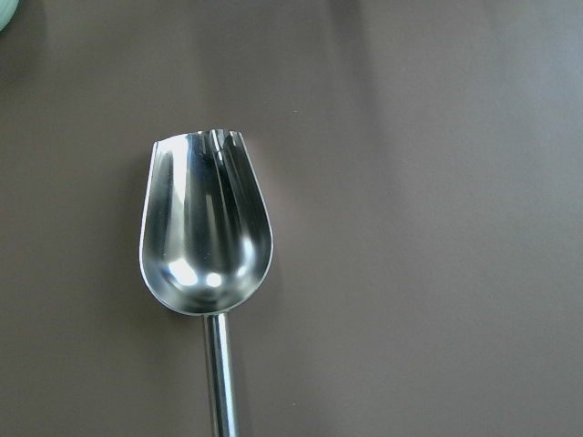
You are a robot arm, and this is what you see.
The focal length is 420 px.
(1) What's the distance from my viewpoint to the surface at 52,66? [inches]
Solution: 14.1
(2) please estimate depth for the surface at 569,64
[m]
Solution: 0.334
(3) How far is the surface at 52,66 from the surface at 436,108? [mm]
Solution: 324
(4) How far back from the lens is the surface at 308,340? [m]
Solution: 0.333
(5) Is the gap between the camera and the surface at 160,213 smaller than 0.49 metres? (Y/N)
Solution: Y.
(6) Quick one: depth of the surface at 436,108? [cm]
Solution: 33.8
